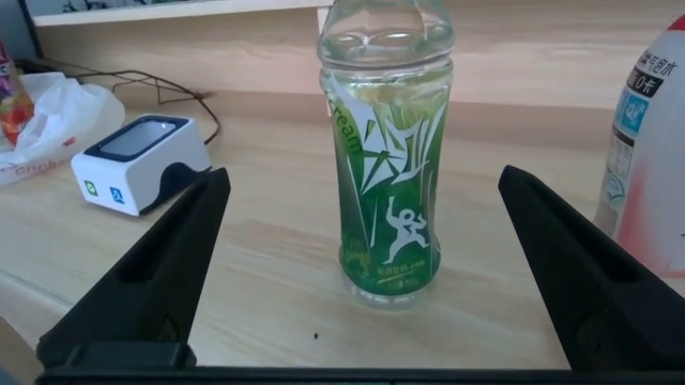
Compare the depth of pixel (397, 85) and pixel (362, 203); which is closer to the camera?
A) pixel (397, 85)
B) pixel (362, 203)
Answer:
A
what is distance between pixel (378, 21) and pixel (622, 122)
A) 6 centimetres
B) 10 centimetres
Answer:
B
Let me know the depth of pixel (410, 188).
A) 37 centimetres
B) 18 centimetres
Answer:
B
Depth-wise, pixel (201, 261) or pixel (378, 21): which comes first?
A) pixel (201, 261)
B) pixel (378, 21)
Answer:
A
